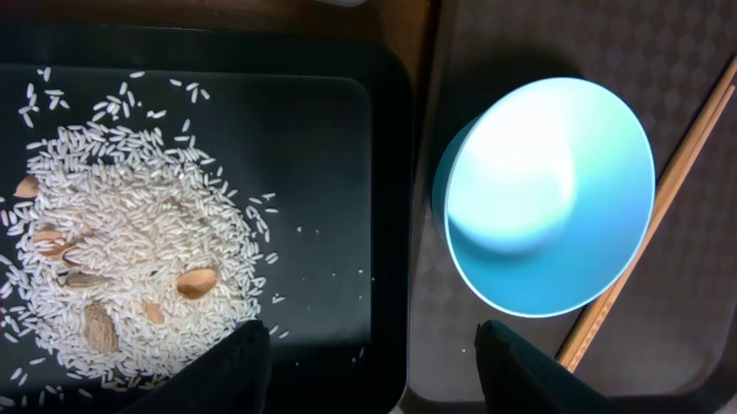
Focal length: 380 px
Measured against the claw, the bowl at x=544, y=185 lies right.
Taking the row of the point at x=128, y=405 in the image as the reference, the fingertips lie above it.
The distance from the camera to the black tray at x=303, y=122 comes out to 195 millimeters.
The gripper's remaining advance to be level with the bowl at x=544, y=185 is 144 millimeters.
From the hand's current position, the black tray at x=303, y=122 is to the left.
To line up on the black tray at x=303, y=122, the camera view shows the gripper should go up.
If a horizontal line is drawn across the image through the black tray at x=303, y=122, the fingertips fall below it.
